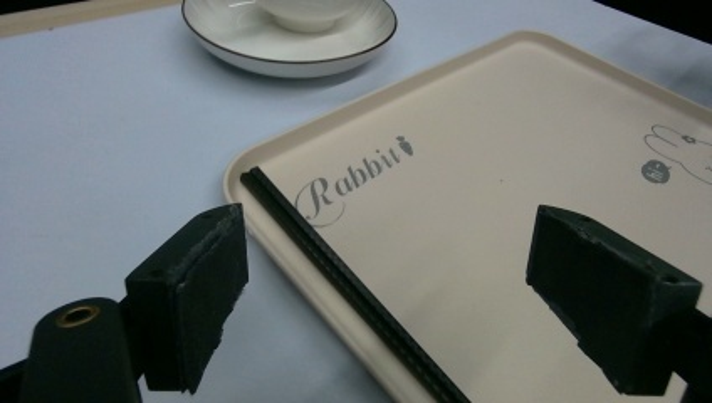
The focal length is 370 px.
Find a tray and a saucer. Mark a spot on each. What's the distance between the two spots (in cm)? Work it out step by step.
Tray: pixel (418, 173), depth ~ 24.6 cm
Saucer: pixel (235, 29), depth ~ 32.9 cm
Offset across the image ~ 20.5 cm
Depth offset = 32.9 - 24.6 = 8.3 cm
Total distance = sqrt(offset across the image**2 + depth offset**2) = sqrt(20.5**2 + 8.3**2) = 22.1 cm
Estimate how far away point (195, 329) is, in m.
0.069
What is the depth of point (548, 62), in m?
0.371
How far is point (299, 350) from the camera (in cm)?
16.7
